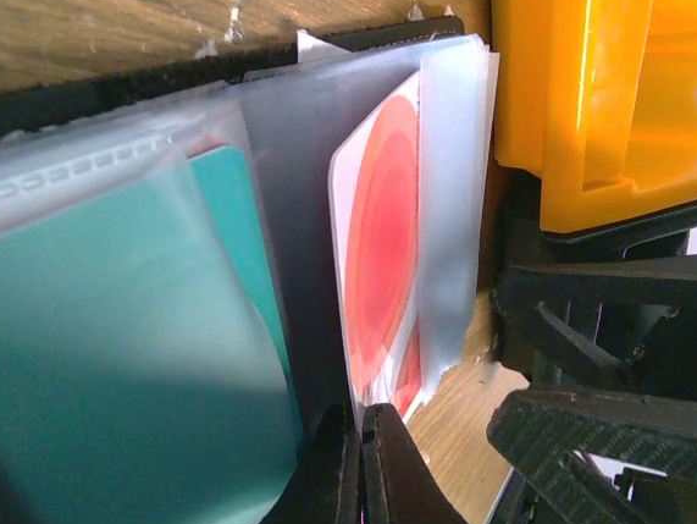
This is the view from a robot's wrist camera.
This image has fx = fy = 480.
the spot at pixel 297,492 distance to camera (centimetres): 6.1
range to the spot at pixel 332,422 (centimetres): 8.3
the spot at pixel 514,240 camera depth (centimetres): 18.8
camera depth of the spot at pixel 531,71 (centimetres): 13.9
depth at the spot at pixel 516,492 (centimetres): 35.2
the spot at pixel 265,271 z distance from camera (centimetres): 6.6
